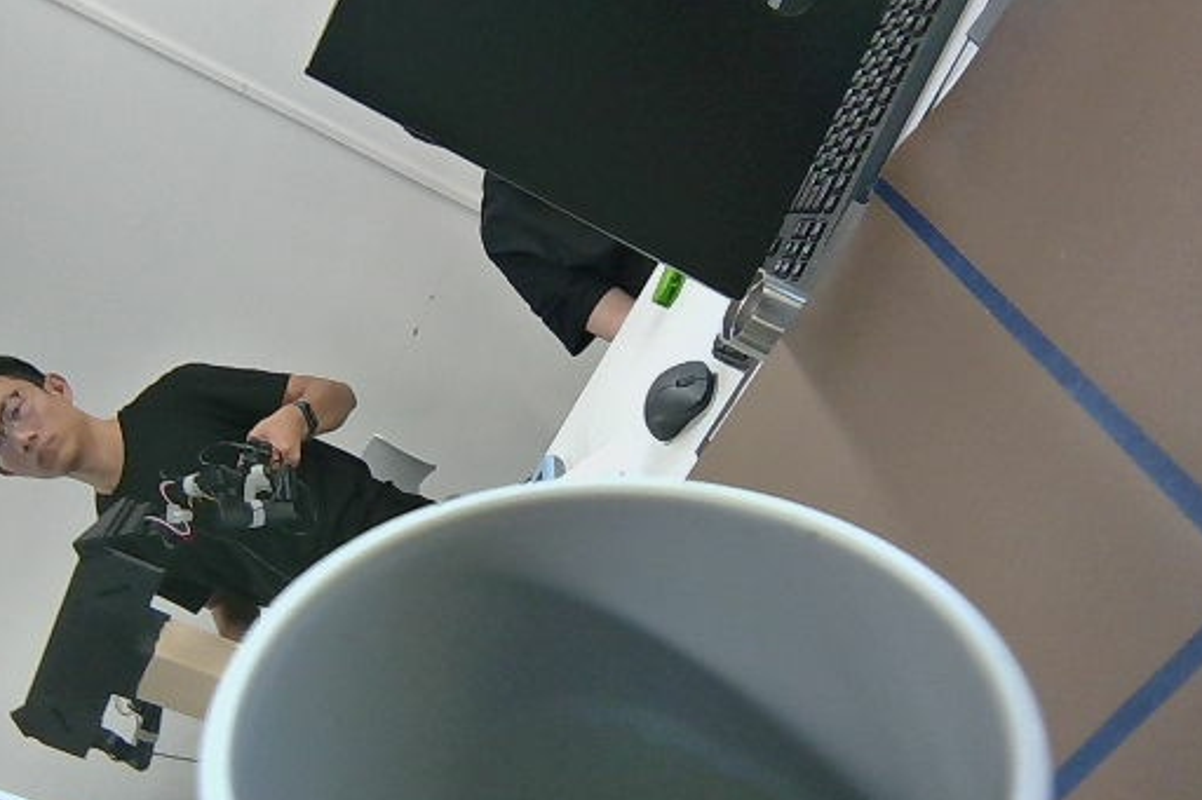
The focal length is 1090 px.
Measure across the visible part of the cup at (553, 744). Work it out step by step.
True span ≈ 8.1 cm
Endpoints: (203, 744), (1045, 744)
Apparent span = 1045 - 203 = 842 px
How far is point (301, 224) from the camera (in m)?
2.624
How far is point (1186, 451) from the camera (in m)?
0.375
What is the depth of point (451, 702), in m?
0.140
